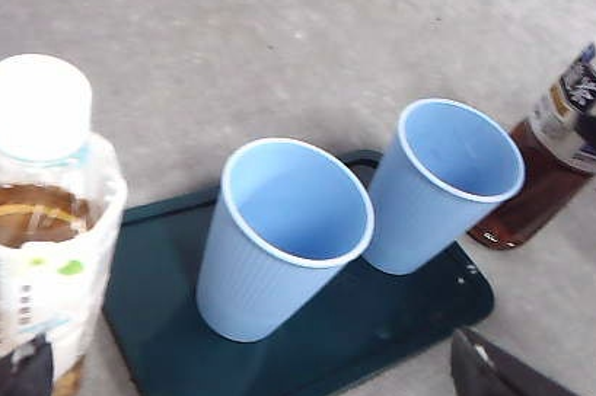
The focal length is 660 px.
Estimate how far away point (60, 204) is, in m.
0.226
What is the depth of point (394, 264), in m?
0.463
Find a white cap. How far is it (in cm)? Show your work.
Position in the image: (37, 96)
Edge pixels: (32, 160), (40, 54)
Span in the image = sqrt((40 - 32)**2 + (160 - 54)**2) = 106 px
Physical span ~ 3.5 cm
Distance = focal length * physical span / span in the image = 660 * 3.5 / 106 = 21.8 cm
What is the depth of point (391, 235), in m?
0.440
